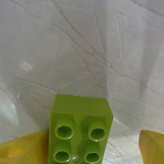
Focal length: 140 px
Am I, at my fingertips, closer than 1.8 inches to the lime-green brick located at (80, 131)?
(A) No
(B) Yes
(B)
